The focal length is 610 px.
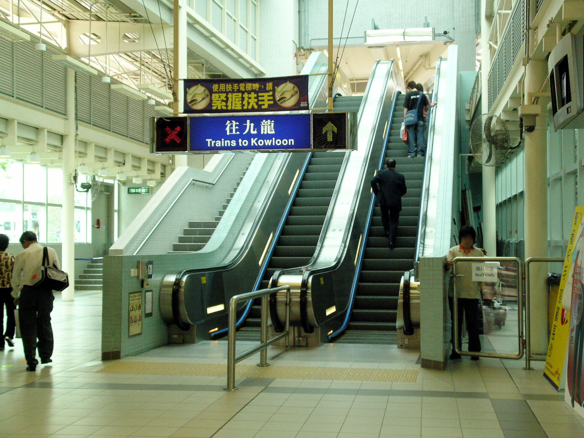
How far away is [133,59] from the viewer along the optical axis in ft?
62.7

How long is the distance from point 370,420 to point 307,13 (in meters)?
22.3

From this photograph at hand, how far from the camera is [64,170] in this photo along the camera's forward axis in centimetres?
1462

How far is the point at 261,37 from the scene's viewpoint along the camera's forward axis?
74.9 feet

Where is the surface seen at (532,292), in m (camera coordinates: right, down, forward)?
(2.59, 0.79, 6.57)

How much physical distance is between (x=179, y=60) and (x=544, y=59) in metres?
9.59

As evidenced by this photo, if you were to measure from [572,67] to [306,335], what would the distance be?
4.59m

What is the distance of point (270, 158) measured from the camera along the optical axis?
1293 cm

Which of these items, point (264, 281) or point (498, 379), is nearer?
point (498, 379)

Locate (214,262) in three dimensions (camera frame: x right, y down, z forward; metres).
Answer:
(-1.21, 0.68, 9.45)

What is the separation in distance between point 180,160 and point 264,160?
2786 mm

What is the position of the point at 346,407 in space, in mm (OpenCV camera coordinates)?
(429, 1495, 4832)

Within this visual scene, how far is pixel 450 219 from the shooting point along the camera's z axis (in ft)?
30.2

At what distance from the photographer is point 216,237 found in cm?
991

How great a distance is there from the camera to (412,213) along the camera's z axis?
11578 millimetres

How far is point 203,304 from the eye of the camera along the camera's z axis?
824cm

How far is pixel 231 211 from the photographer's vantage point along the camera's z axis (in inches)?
424

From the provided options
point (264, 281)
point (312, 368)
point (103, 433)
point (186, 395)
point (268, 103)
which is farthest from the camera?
point (264, 281)

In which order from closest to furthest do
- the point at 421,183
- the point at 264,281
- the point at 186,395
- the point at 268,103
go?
the point at 186,395
the point at 268,103
the point at 264,281
the point at 421,183

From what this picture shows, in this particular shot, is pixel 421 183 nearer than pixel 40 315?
No

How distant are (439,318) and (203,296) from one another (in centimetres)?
341

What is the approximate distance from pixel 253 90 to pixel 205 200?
4692 mm

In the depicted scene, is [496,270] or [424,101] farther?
[424,101]
